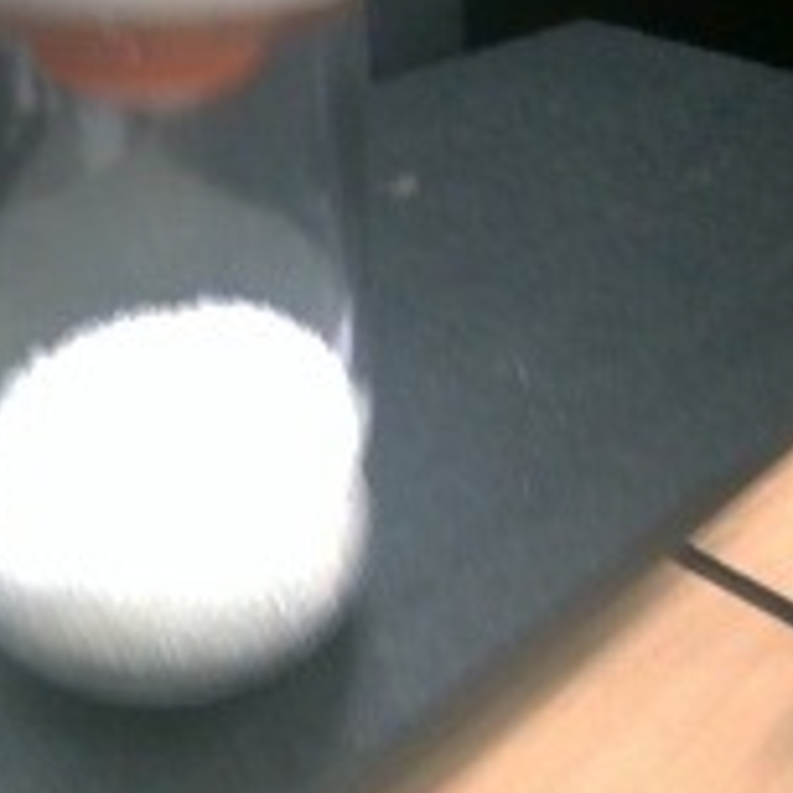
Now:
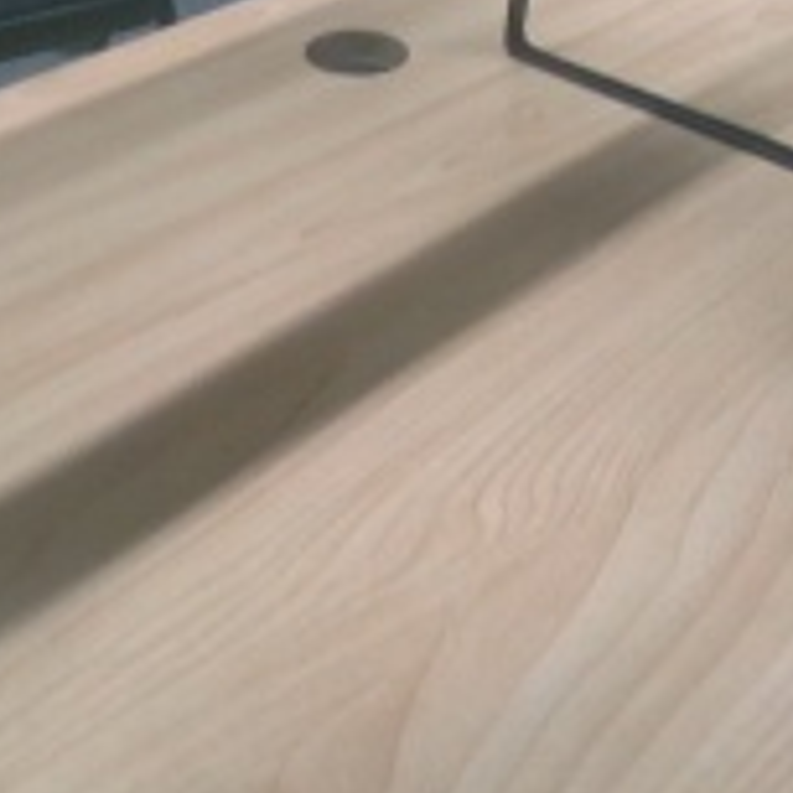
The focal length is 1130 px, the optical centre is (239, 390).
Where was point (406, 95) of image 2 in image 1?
hidden
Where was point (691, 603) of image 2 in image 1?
out of view
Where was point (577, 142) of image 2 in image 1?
hidden
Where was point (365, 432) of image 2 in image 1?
out of view
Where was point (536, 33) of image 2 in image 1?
hidden
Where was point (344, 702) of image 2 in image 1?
out of view
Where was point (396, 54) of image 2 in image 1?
hidden
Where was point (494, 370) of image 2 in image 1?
out of view
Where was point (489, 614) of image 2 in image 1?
out of view
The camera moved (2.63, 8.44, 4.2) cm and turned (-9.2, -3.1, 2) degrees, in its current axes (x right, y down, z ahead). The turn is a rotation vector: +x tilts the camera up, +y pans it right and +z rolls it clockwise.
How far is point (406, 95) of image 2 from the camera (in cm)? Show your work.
In image 1: hidden, so can't triangulate
Estimated depth ≈ 45.4 cm
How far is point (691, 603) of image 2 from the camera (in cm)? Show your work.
In image 1: out of view, so can't triangulate
Estimated depth ≈ 26.8 cm
